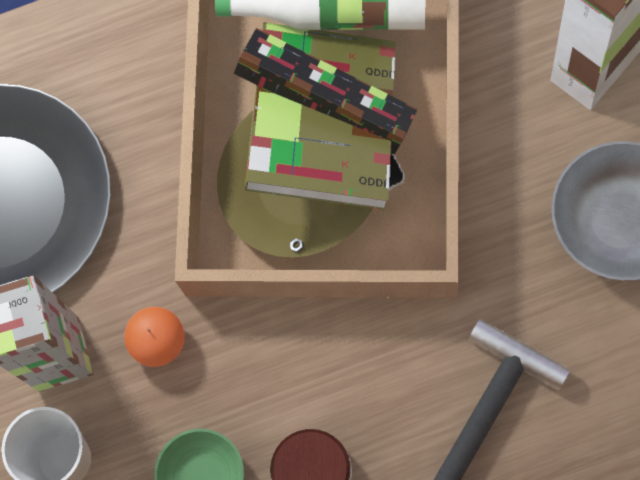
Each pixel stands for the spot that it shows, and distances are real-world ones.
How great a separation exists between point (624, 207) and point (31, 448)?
2.277ft

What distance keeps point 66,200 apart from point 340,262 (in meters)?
0.319

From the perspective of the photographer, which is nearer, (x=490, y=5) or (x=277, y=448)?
(x=277, y=448)

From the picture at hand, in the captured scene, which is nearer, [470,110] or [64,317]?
[64,317]

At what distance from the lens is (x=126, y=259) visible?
1757mm

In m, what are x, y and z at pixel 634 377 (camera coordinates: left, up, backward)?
(-0.336, -0.147, -1.680)

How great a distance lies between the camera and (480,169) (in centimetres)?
175.2

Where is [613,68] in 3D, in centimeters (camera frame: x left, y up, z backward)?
(-31.7, 18.5, -169.9)

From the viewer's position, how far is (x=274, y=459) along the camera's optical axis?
1.651 meters

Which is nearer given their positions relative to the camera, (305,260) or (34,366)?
(34,366)

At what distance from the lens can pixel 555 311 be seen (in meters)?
1.705

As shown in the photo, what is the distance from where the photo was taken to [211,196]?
1.765 metres

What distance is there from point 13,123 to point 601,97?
26.33 inches

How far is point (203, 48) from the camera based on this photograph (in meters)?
1.781

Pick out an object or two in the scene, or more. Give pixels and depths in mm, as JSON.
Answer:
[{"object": "box", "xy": [40, 336], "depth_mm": 1535}, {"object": "hammer", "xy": [497, 391], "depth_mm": 1661}]

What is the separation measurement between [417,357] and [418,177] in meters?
0.203

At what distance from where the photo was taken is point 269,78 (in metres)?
1.677

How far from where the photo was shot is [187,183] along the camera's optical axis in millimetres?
1695
